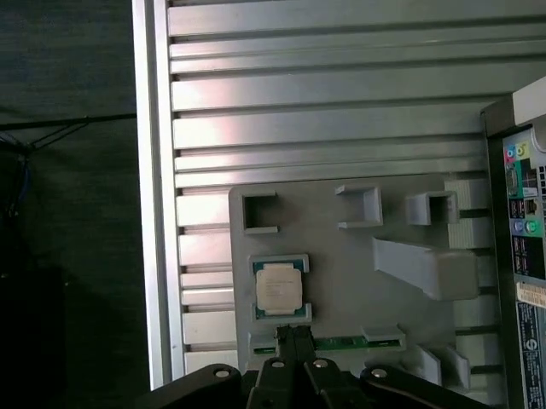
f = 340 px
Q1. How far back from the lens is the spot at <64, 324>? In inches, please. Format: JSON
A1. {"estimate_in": 45.8}

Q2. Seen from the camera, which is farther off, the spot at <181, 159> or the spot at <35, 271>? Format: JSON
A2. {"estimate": "spot at <35, 271>"}

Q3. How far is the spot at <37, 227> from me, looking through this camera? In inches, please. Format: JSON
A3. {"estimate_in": 46.5}

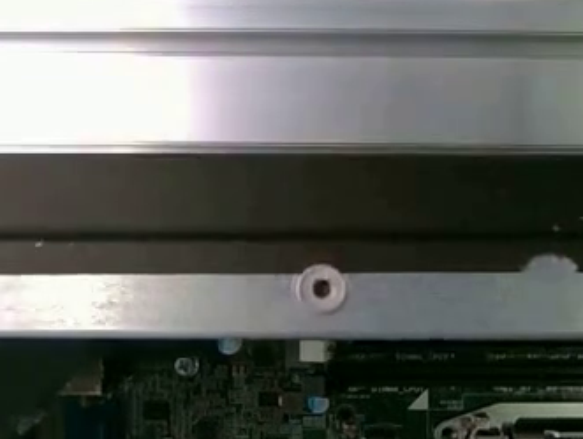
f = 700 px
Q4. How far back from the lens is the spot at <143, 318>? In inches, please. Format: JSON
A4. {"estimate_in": 2.8}

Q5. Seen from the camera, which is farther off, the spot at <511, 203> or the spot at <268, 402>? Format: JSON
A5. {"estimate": "spot at <268, 402>"}

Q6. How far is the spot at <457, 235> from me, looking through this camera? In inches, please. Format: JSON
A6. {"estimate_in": 2.7}

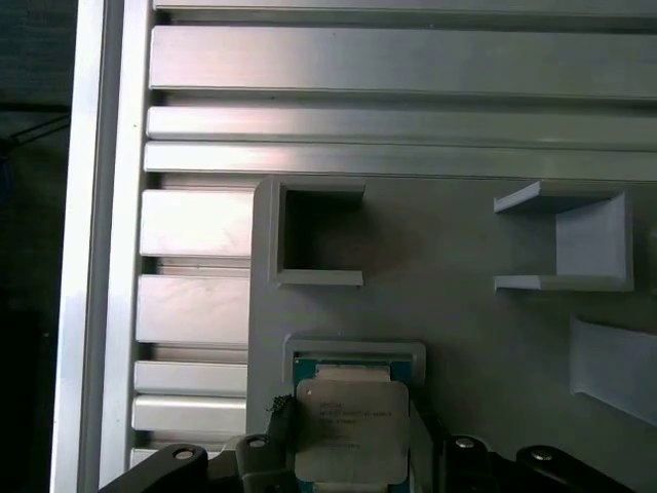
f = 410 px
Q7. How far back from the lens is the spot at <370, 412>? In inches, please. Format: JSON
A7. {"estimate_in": 5.9}

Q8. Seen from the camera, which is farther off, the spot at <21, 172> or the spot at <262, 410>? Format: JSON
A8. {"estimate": "spot at <21, 172>"}

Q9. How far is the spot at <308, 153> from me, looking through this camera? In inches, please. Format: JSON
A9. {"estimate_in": 7.5}

